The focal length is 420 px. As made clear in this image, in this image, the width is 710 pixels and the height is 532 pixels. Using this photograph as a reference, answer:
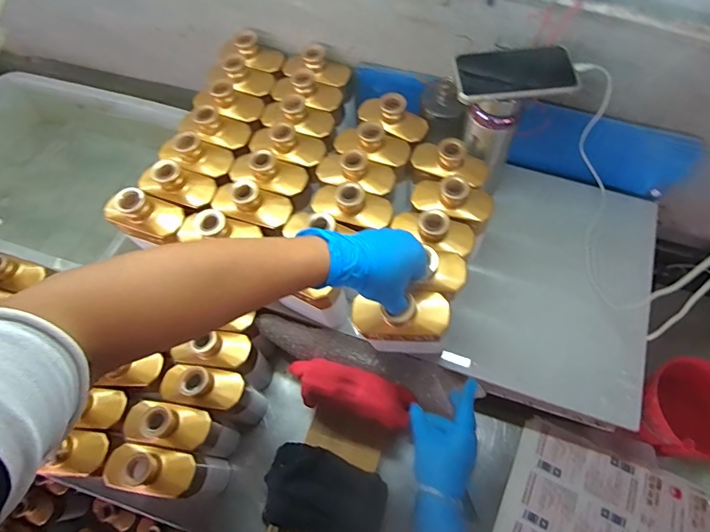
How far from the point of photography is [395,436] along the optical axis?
25.95 inches

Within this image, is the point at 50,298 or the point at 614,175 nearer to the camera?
the point at 50,298

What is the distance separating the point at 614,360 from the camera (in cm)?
57.9

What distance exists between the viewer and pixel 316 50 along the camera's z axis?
67.1 centimetres

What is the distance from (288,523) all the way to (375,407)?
0.724ft

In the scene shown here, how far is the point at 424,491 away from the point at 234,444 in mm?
377

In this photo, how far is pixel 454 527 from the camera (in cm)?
41.0

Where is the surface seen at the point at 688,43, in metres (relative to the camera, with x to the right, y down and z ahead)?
(0.413, -0.276, 0.473)

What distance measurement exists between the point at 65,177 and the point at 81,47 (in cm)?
26.0

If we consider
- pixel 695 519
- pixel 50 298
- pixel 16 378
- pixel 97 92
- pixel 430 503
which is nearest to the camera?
pixel 16 378

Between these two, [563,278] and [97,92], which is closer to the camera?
[563,278]

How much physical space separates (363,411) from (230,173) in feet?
1.302

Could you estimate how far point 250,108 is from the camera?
676 mm

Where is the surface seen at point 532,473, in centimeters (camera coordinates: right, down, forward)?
(27.9, 32.5, 62.7)

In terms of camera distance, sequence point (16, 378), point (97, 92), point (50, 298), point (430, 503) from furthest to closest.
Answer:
point (97, 92)
point (430, 503)
point (50, 298)
point (16, 378)

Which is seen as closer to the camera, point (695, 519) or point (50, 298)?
point (50, 298)

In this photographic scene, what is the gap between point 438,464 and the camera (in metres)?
0.454

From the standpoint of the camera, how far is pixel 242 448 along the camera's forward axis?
0.708 meters

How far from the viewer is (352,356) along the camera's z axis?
618 mm

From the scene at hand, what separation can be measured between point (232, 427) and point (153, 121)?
2.228 ft

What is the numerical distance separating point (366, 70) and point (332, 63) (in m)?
0.058

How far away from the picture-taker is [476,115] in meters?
0.568

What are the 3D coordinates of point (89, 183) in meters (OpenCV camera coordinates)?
(-0.532, -0.168, 0.912)
